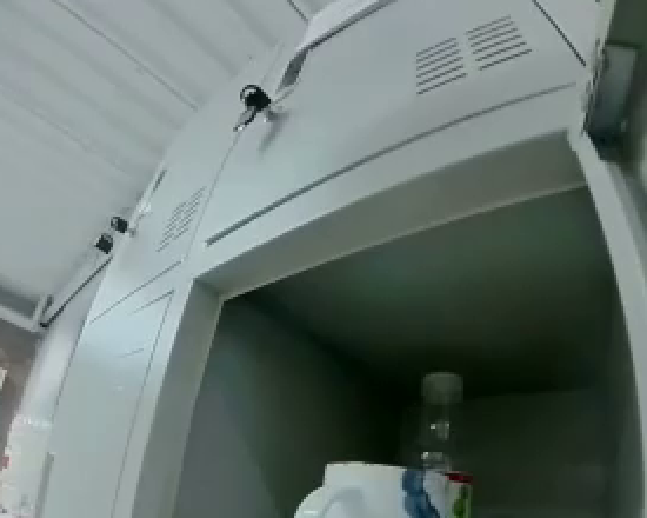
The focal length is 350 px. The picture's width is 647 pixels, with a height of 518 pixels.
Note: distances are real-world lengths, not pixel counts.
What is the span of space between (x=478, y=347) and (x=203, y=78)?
6.136 ft

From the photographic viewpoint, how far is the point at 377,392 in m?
0.46

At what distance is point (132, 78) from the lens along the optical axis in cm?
173.1

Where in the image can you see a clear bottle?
(443, 422)

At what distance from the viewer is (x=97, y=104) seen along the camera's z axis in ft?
6.03

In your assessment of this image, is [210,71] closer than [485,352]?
No

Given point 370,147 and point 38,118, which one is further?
point 38,118

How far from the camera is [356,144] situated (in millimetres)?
214

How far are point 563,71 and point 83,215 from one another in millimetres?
3157

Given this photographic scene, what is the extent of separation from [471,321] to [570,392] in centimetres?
24.0

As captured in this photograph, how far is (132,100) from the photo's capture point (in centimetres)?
182.8

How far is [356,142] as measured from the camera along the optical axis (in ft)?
0.71

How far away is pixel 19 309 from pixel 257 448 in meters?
4.67

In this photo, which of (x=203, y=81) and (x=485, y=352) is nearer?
(x=485, y=352)

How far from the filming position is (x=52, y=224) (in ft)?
8.76

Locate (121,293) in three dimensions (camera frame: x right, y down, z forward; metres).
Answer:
(-0.232, 0.029, 0.382)

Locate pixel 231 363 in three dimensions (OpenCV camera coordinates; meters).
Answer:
(-0.078, 0.085, 0.284)

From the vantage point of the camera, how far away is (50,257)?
3.05m
